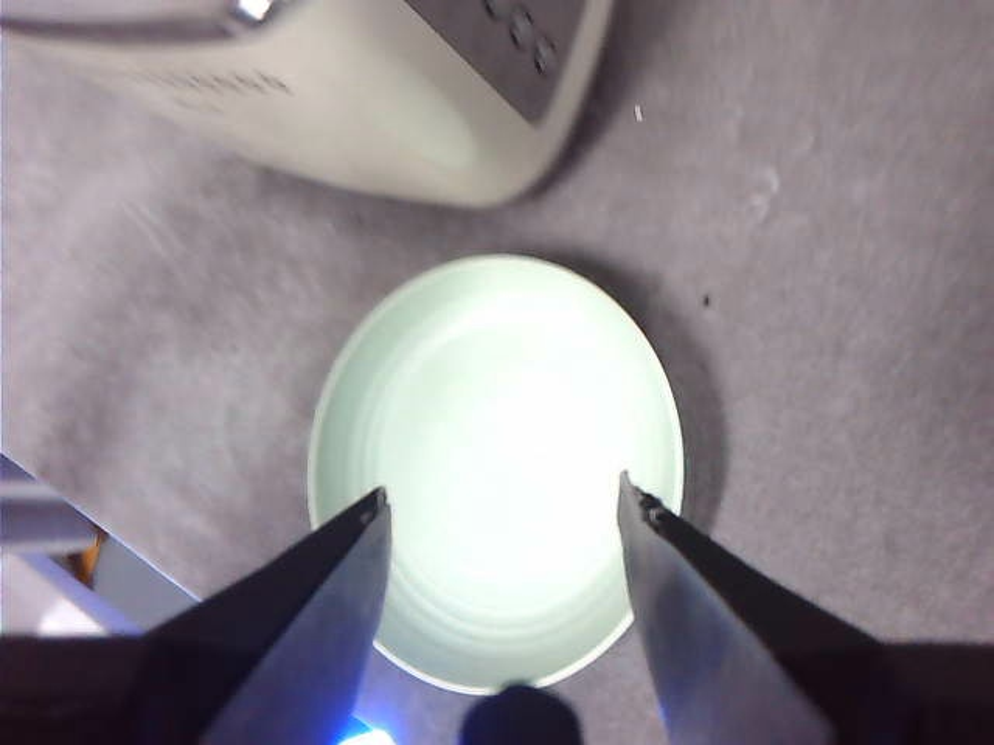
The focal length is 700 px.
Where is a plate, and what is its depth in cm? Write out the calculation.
Location: (499, 356)
Edges: (401, 286), (600, 655)
Span in the image = √((600 - 401)² + (655 - 286)²) = 419 px
Physical span ≈ 19.8 cm
Depth = focal length × physical span / span in the image = 700 × 19.8 / 419 = 33.1 cm
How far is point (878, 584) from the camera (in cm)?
26.5
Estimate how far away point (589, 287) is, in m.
0.314
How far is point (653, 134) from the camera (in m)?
0.338
